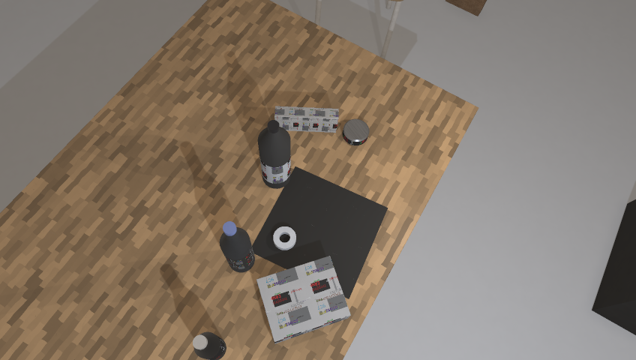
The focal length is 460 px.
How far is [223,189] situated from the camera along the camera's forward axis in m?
1.400

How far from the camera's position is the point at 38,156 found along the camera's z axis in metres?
2.187

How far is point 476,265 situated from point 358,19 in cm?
151.7

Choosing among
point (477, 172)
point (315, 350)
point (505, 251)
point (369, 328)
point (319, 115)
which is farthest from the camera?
point (477, 172)

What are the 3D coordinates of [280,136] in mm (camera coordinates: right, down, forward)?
(-97, -113, 1171)

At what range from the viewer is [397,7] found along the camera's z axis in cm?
217.7

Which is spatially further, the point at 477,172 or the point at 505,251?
the point at 477,172

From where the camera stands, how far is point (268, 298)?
3.969 ft

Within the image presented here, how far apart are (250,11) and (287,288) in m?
1.043

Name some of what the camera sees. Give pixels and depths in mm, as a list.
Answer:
- bottle [274,155]: 1202 mm
- can [355,132]: 1468 mm
- box [307,118]: 1426 mm

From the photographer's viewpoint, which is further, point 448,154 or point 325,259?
point 448,154

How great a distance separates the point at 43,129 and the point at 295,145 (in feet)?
4.934

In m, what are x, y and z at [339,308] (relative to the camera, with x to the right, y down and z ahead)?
(0.057, 0.342, 1.210)

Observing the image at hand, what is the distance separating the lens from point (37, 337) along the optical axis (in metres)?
1.201

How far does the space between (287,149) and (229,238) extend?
0.952 ft

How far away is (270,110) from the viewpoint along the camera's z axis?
59.97 inches

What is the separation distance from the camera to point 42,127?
88.62 inches

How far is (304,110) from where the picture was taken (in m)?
1.430
